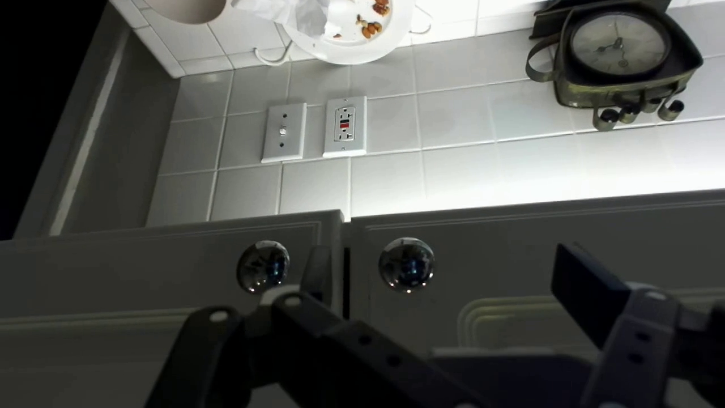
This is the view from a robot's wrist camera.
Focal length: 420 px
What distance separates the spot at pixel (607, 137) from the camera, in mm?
581 mm
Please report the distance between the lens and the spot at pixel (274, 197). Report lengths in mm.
624 mm
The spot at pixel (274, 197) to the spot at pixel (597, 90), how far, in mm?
479 mm
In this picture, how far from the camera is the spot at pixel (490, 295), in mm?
222 mm
